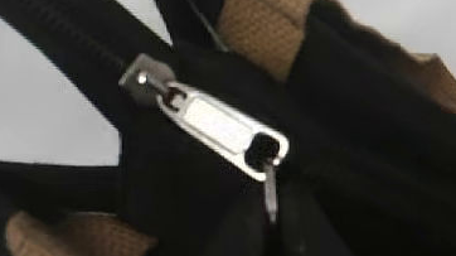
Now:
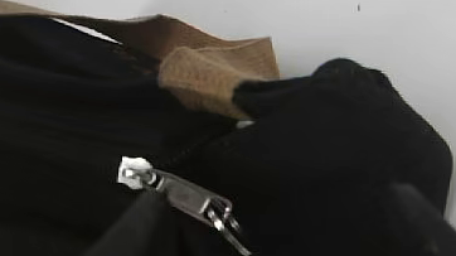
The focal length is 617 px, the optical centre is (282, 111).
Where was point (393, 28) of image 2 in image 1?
out of view
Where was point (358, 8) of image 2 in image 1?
out of view
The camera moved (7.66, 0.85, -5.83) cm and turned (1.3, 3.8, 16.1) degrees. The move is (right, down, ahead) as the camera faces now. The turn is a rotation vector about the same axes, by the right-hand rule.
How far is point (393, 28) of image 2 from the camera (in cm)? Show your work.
In image 1: out of view, so can't triangulate
Depth: about 36.4 cm
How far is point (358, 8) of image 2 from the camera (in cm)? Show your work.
In image 1: out of view, so can't triangulate
Depth: about 37.9 cm
